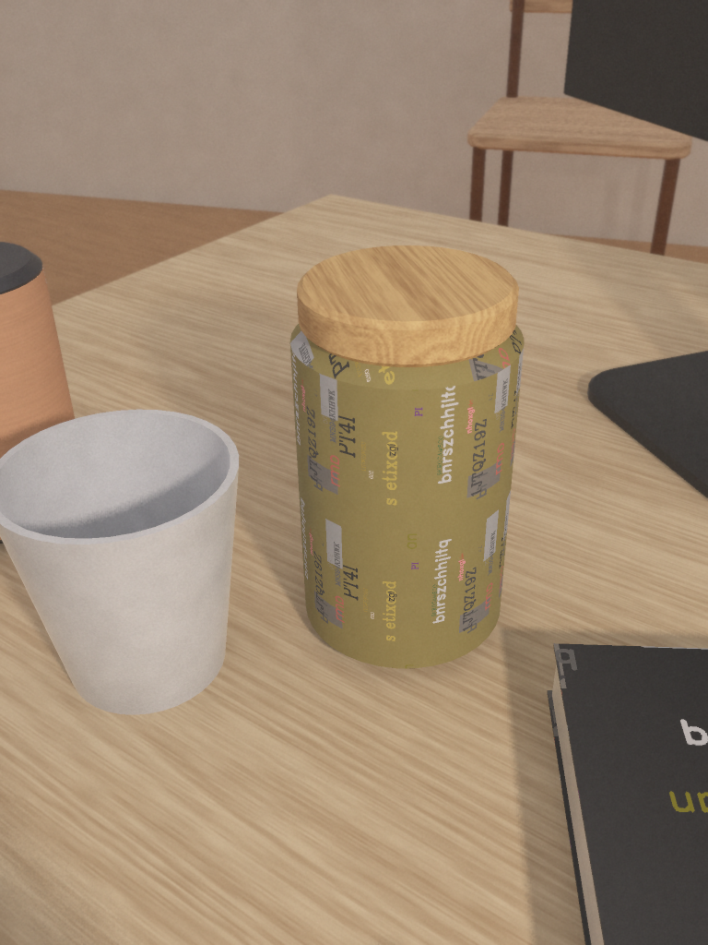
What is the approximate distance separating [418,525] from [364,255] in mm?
96

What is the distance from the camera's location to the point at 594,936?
25.0 cm

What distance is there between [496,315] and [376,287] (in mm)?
41

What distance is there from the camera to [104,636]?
300mm

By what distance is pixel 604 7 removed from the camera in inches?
22.22

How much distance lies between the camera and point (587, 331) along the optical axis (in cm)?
60.4

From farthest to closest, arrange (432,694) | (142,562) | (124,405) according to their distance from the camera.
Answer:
(124,405) → (432,694) → (142,562)

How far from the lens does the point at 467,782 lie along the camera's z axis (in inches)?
11.89

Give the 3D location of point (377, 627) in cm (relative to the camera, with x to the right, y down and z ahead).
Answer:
(0.8, 5.6, 32.9)

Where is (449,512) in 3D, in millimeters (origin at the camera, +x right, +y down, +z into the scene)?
(32, 13, 303)

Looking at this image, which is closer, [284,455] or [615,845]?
[615,845]

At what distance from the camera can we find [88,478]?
1.131ft

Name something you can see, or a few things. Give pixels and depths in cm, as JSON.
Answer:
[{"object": "cup", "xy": [137, 586], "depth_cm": 28.7}]

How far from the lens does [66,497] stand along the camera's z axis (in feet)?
1.12

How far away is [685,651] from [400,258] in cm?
16.8

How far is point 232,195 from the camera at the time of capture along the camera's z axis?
2990 mm

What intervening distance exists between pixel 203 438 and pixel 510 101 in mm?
2007

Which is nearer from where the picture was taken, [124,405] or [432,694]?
[432,694]
